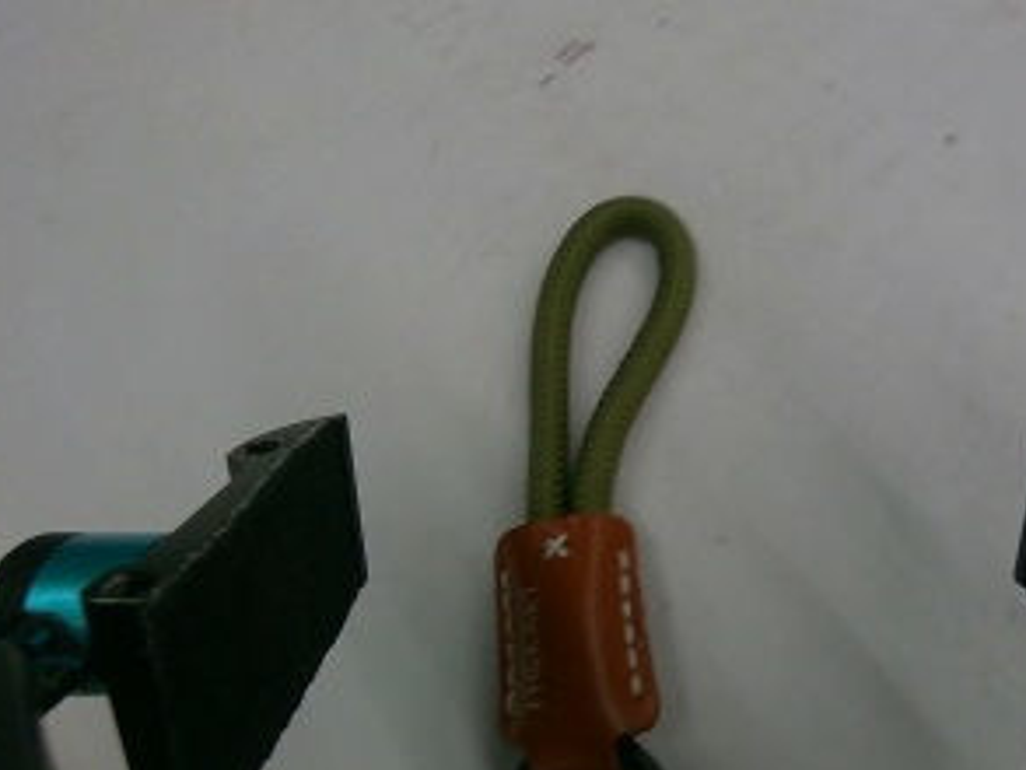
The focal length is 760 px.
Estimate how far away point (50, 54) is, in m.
0.204
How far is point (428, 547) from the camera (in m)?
0.136
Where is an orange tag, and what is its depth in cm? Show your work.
Position in the image: (579, 698)
Opposite edges: (498, 659), (649, 651)
Size in the image = sqrt((649 - 498)^2 + (659 - 651)^2) = 151 px
True size ≈ 2.3 cm
Distance = focal length * true size / size in the image = 760 * 2.3 / 151 = 11.6 cm
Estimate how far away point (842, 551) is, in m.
0.124
